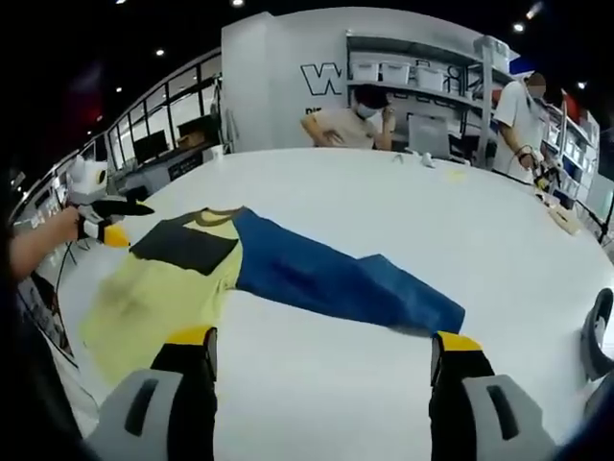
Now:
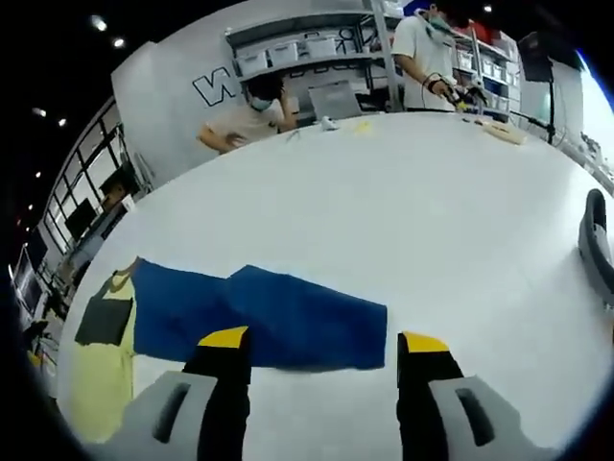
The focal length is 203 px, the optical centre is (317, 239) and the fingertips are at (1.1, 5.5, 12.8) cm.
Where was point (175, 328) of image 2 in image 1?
[290, 279]
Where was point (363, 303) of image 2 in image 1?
[451, 303]
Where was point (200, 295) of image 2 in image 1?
[326, 262]
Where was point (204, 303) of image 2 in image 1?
[332, 269]
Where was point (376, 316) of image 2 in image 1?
[457, 312]
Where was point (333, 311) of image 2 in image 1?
[434, 302]
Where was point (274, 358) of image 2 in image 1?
[388, 321]
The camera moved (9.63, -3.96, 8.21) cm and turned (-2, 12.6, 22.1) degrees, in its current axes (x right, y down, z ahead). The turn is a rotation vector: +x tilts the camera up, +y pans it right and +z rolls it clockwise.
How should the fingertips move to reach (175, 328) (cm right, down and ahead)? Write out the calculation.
In image 1: (290, 279)
Lens distortion: too large to triangulate
Estimated depth ~ 17.0 cm
Right of the camera ~ -15.9 cm
Down from the camera ~ 9.9 cm
From the fingertips = (right, down, depth) - fingertips = (-15.9, 9.9, 17.0) - (1.1, 5.5, 12.8) = (-17.0, 4.4, 4.2) cm
Between the fingers? no
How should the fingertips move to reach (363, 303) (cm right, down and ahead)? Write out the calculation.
In image 1: (451, 303)
Lens distortion: large, but it has little effect on this depth
Without the rotation = (451, 303) rotated by (2, -12.6, -22.1) degrees = (405, 248)
Disparity in y = 248 - 303 = -55 px
Pixels from centre = 248 - 239 = 9 px
Depth = (focal length * move down - pixels from centre * move ahead) / disparity = (203 * (-3.96) - 9 * 8.21) / (-55) = (-803.88 - 73.89) / (-55) = -877.77 / (-55) = 16.0 cm
Right of the camera ~ 3.8 cm
Down from the camera ~ 5.3 cm
From the fingertips = (right, down, depth) - fingertips = (3.8, 5.3, 16.0) - (1.1, 5.5, 12.8) = (2.7, -0.2, 3.2) cm
Between the fingers? no
